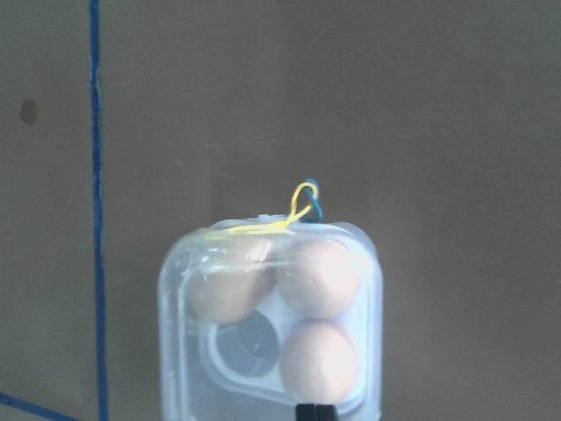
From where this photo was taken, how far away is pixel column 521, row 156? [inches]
8.2 inches
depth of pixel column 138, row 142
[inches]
11.9 inches
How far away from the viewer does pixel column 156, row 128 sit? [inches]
11.7 inches
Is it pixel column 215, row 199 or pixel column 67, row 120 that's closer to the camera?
pixel column 215, row 199
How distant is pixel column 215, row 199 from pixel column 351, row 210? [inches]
3.8 inches
